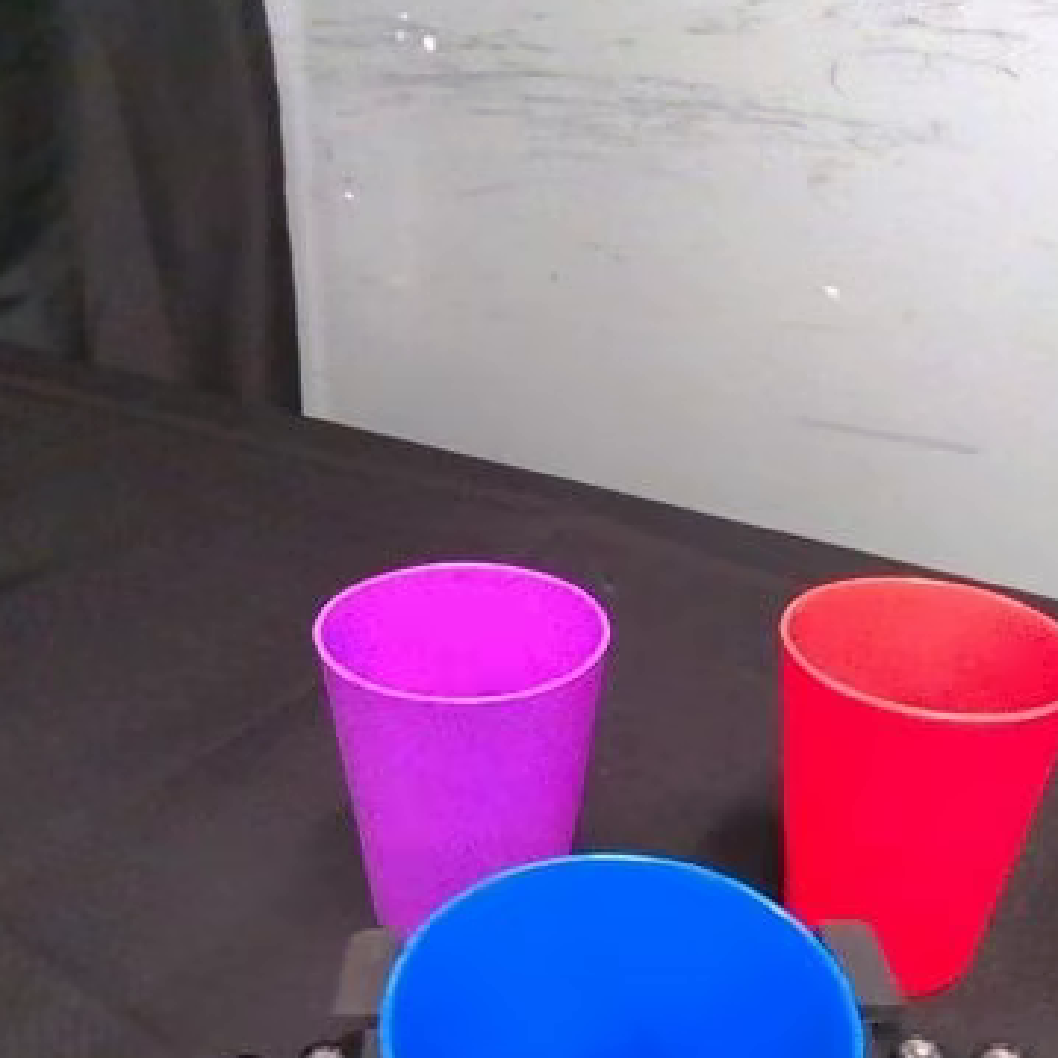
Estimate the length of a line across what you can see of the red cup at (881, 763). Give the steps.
Actual size ≈ 5.3 cm
Endpoints: (785, 723), (1027, 824)
Size in pixels = √((1027 − 785)² + (824 − 723)²) = 262 px
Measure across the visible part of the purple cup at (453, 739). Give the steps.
Actual size ≈ 5.4 cm
Endpoints: (342, 765), (592, 708)
Size in pixels = √((592 − 342)² + (765 − 708)²) = 256 px
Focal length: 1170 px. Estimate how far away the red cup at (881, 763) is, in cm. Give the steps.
Depth = focal length × actual size ÷ size in pixels = 1170 × 5.3 ÷ 262 = 23.7 cm
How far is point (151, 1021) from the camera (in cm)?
25.5
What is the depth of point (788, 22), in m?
0.695
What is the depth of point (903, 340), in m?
0.729
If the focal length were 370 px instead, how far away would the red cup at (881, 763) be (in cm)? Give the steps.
Depth = focal length × actual size ÷ size in pixels = 370 × 5.3 ÷ 262 = 7.5 cm
